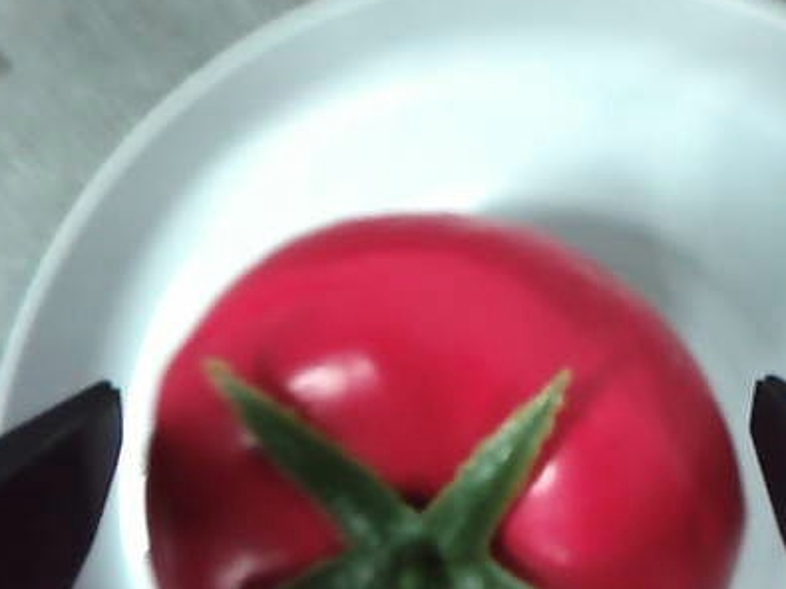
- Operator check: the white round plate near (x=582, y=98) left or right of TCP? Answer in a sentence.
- To line up with the white round plate near (x=582, y=98), the gripper must shift right.
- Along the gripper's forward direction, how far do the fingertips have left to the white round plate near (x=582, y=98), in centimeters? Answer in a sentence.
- To be level with the white round plate near (x=582, y=98), the gripper must still advance 5.4 centimeters.
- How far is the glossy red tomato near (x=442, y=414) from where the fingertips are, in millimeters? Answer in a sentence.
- From the end effector fingertips to the glossy red tomato near (x=442, y=414) it is 25 millimeters.
